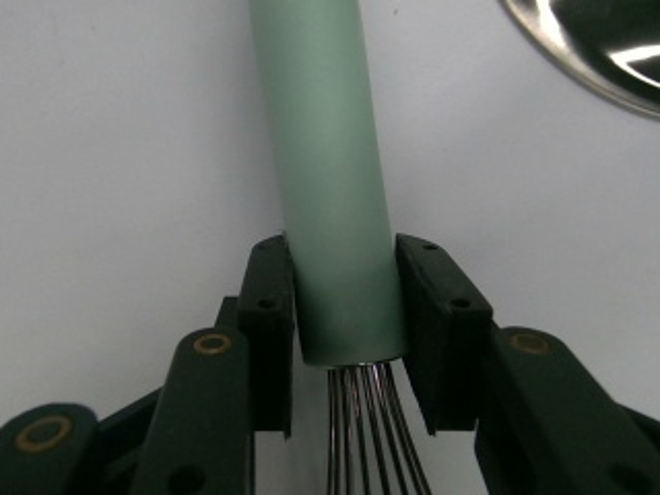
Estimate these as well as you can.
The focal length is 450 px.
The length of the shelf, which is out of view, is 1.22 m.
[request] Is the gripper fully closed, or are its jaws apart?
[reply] Its jaws are apart, with an object between them.
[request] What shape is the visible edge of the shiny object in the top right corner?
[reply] Its visible edge is curved, like part of a circle.
[request] Depth check: is the spot at column 73, row 392 in front of the spot at column 658, row 415 from the camera's point of view?
[reply] yes
[request] Report the depth value at the whisk at column 328, row 176.
[reply] 0.082 metres
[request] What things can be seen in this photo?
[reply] A whisk with a pale green handle, two black gripper jaws, part of a shiny metal object and a pale surface.
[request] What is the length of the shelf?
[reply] 1.22 m
[request] Tell me: the spot at column 510, row 34 or the spot at column 298, row 438, which is nearer the camera?
[reply] the spot at column 298, row 438
